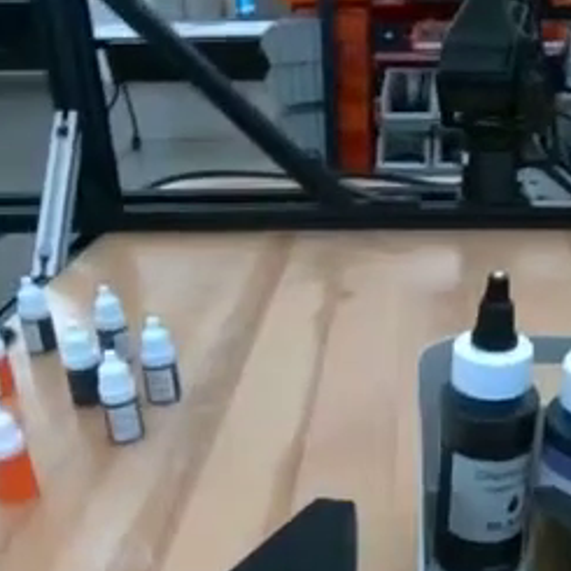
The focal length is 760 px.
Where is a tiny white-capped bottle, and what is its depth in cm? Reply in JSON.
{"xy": [115, 378], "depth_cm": 37.5}
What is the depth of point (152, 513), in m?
0.339
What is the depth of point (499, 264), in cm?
60.3
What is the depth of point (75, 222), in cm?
66.7
